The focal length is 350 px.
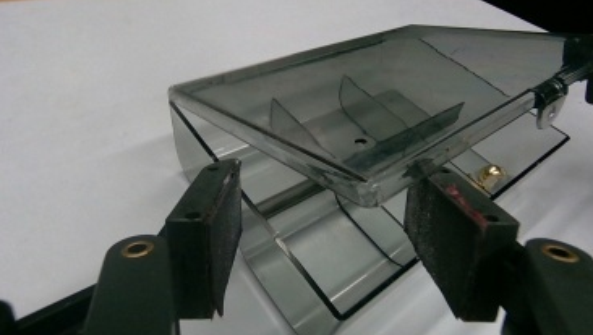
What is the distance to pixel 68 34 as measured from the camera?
10.26 inches

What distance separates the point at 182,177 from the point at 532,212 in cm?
21.1

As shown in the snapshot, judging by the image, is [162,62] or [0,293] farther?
[162,62]

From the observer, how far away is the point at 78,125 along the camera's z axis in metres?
0.203

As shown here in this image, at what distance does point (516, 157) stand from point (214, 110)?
0.189 metres

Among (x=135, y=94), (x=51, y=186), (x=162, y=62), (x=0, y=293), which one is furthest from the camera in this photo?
(x=162, y=62)

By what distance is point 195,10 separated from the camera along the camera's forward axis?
319 millimetres

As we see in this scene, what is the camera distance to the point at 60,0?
29.2cm

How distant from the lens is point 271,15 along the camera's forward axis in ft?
1.112

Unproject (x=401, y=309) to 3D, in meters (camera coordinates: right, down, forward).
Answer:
(0.048, 0.065, 0.161)

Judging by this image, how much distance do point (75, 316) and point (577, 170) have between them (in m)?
0.313

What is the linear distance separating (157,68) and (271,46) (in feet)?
0.320

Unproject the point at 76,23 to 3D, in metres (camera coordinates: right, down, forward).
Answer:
(-0.173, -0.114, 0.273)

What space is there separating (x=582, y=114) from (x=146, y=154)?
360 millimetres

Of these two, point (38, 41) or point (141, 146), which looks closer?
point (141, 146)

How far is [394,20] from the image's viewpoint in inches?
14.99

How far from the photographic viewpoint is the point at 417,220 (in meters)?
0.091

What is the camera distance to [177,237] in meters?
0.069

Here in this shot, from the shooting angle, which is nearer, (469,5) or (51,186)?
(51,186)

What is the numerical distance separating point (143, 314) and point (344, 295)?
0.404 feet

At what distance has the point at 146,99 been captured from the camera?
22.8 cm

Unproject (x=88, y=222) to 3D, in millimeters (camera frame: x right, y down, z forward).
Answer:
(-98, 26, 163)

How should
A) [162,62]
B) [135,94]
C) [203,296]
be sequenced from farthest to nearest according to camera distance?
[162,62]
[135,94]
[203,296]
